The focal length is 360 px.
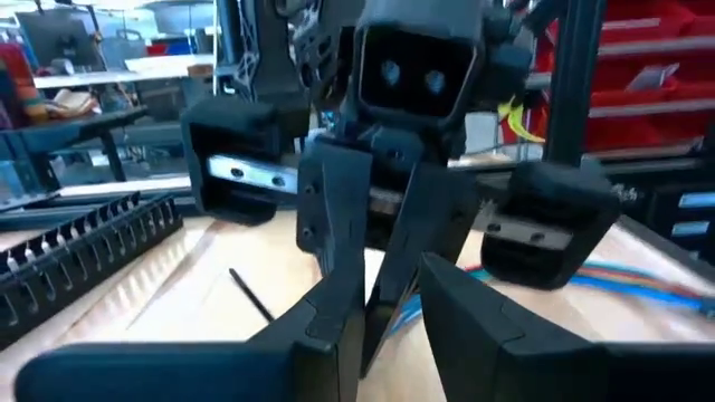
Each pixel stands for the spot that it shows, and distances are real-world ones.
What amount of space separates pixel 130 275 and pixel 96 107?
163.0 centimetres

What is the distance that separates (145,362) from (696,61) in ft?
7.94

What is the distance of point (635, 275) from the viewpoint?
0.28m

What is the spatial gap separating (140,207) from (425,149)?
331 mm

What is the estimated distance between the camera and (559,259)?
175 millimetres

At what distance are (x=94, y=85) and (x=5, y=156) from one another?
785 mm

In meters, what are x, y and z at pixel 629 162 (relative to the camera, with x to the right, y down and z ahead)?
(0.353, -0.055, 0.471)

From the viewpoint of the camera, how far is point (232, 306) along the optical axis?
0.28 meters

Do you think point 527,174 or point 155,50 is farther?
point 155,50

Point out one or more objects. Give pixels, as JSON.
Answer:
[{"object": "thin black strand", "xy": [250, 294]}]

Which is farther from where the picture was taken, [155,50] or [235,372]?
[155,50]

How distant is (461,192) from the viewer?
15.2 centimetres

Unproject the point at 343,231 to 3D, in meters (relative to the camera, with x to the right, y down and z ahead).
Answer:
(-0.007, 0.011, 0.148)

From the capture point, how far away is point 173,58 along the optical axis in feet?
6.36

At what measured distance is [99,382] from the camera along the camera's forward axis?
0.04m

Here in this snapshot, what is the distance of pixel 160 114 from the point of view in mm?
2060

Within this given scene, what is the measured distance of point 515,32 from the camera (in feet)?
0.52
